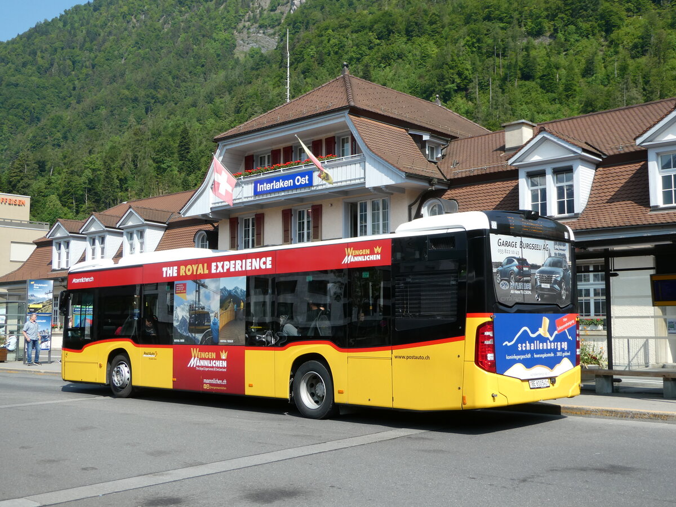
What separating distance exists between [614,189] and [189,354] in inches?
503

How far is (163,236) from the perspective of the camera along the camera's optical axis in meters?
36.6

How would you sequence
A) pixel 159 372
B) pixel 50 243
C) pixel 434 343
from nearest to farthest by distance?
1. pixel 434 343
2. pixel 159 372
3. pixel 50 243

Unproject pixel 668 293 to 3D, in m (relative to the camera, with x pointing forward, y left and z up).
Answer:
(14.40, -6.41, -0.77)

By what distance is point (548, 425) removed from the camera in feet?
37.8

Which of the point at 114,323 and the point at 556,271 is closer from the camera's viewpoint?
the point at 556,271

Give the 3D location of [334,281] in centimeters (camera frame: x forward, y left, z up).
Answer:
(1241, 6, -47)

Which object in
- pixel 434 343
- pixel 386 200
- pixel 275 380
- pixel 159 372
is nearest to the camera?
pixel 434 343

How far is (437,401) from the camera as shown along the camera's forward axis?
35.2ft

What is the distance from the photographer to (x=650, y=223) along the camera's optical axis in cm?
1847

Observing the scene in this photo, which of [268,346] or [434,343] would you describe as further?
[268,346]

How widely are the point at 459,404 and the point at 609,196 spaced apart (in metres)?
12.4

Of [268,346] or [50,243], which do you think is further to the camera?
[50,243]

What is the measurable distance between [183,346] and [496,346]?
23.1ft

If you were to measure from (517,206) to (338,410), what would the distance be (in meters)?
12.0

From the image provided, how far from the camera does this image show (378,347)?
1162 centimetres

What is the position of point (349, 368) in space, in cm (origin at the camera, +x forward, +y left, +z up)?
(1202, -19, -185)

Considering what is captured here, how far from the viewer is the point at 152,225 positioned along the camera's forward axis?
36719mm

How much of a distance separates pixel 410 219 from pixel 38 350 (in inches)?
576

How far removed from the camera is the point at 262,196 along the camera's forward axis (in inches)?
1111

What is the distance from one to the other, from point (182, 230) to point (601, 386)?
2412 cm

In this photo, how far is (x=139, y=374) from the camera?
16.0 meters

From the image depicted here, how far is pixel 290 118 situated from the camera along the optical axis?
2792 centimetres
